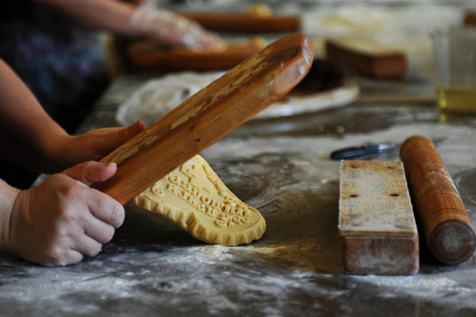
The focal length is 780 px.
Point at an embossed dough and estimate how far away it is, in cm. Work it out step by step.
Position in the image: (202, 205)
Edges: (155, 184), (262, 233)
Size in the image = √((262 − 155)² + (233 − 184)²) = 118 px
Physical size ≈ 16.4 cm
Distance from the camera = focal length × physical size ÷ size in the image = 780 × 16.4 ÷ 118 = 108.4 cm
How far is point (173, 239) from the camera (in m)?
1.088
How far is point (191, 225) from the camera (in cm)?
104.8
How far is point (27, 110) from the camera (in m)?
1.291
